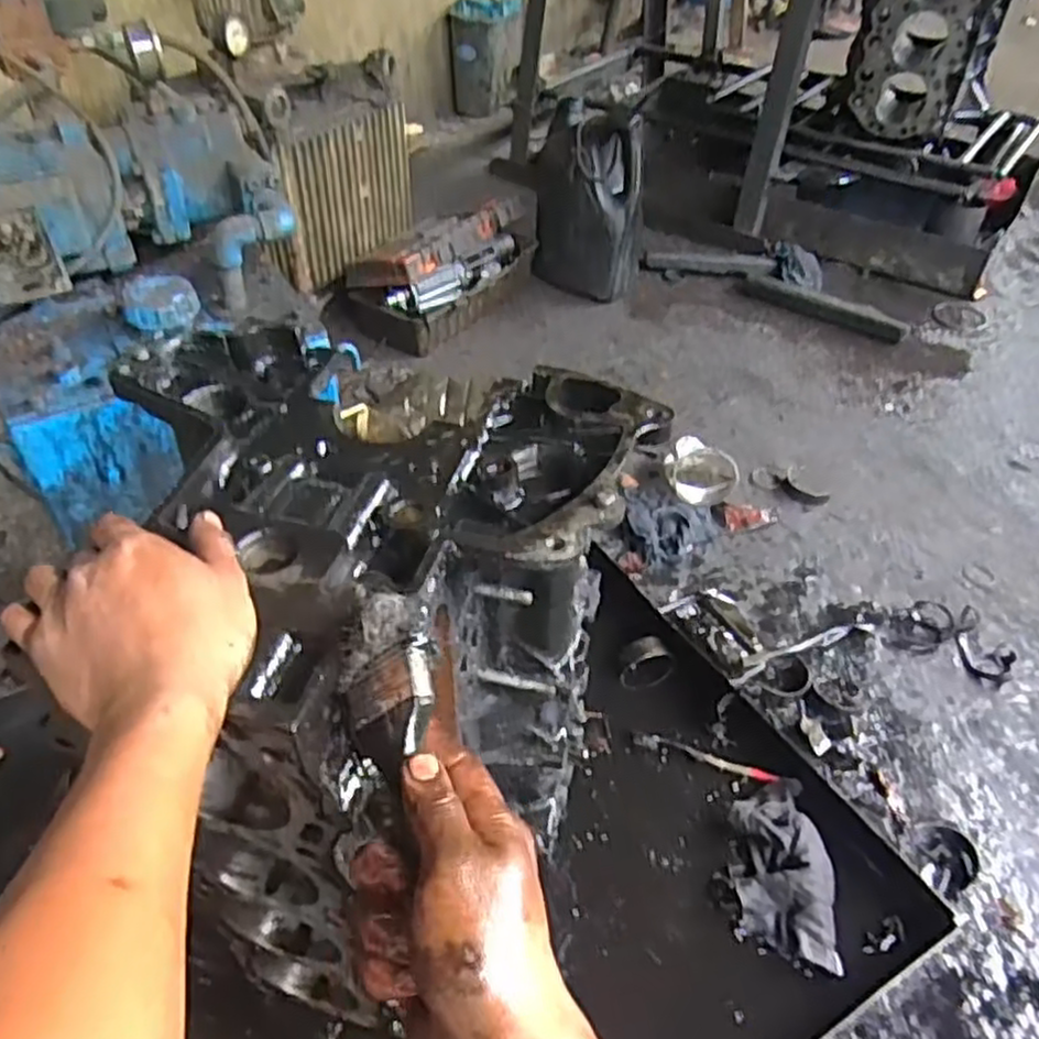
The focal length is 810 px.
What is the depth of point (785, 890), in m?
0.767
